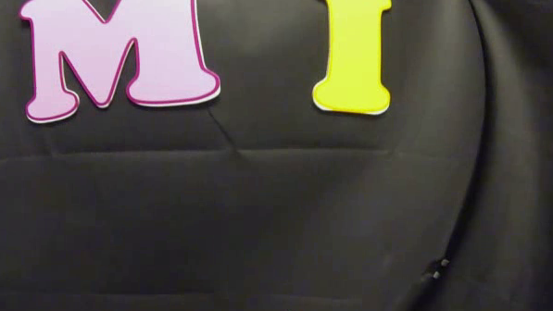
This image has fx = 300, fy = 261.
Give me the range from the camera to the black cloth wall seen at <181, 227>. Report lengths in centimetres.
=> 51.0 centimetres.
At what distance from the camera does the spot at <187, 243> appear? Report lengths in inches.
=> 20.5 inches.
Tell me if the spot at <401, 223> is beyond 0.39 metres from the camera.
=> Yes.
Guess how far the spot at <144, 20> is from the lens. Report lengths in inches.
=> 16.3 inches.
